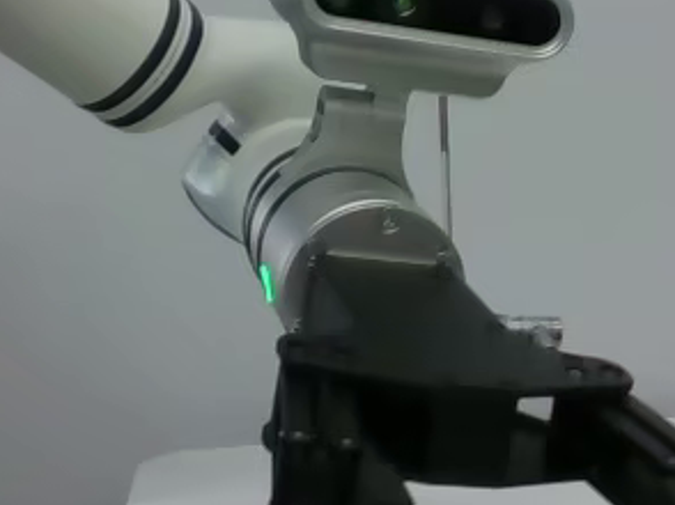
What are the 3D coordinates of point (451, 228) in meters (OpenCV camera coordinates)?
(0.068, -0.014, 0.831)

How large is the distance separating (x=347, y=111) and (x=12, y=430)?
0.418 m

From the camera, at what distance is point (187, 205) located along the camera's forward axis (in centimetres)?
82.6

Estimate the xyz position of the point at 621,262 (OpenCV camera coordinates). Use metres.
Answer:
(0.172, 0.006, 0.840)

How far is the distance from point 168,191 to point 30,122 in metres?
0.089

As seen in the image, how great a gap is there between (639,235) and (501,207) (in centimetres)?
8.6

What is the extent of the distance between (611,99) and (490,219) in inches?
4.01

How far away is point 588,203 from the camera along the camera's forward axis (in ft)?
2.730

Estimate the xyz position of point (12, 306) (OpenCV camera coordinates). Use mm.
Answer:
(-192, 31, 835)

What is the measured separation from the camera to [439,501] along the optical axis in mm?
732

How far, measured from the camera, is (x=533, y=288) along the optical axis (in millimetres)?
841

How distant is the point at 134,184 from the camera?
0.824m

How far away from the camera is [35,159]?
0.820 m

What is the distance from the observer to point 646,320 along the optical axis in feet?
2.780

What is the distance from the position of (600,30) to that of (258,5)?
20.3 centimetres

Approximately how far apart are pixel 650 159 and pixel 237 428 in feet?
0.973

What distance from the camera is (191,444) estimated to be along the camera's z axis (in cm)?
85.1

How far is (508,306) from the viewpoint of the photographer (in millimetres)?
843
